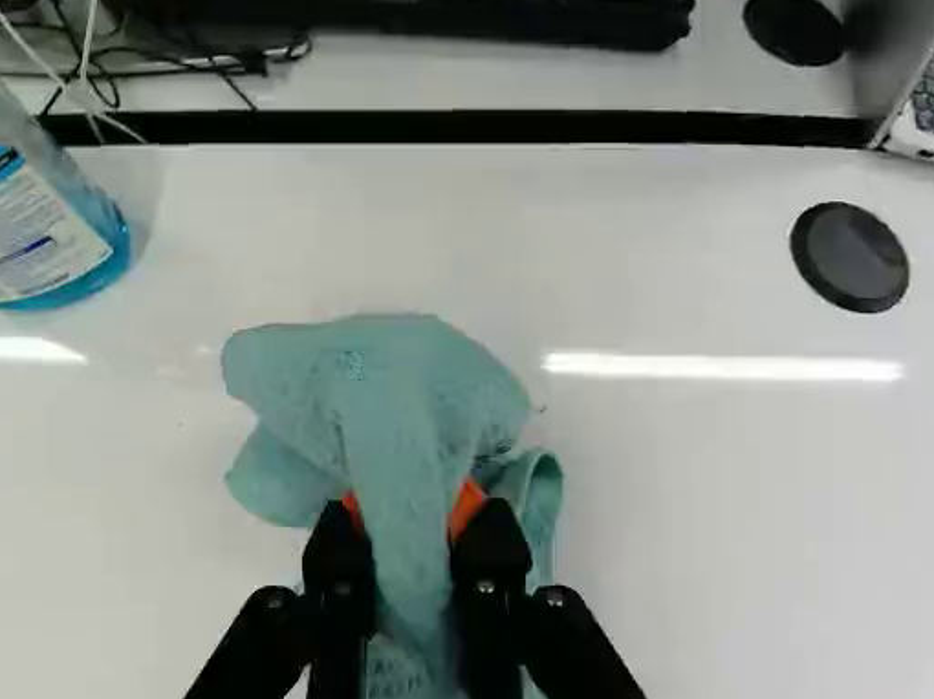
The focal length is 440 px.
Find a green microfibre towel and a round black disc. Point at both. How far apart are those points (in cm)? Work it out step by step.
Green microfibre towel: at (387, 408), depth ≈ 11.7 cm
Round black disc: at (790, 24), depth ≈ 35.0 cm
Gap across the image ≈ 45.8 cm
Depth gap = 35.0 − 11.7 = 23.3 cm
Straight-line distance = √(gap across the image² + depth gap²) = √(45.8² + 23.3²) = 51.4 cm
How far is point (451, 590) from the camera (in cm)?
11.4
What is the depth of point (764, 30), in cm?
34.9
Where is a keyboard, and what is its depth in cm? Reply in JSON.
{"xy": [623, 2], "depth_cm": 32.1}
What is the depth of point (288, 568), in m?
0.260
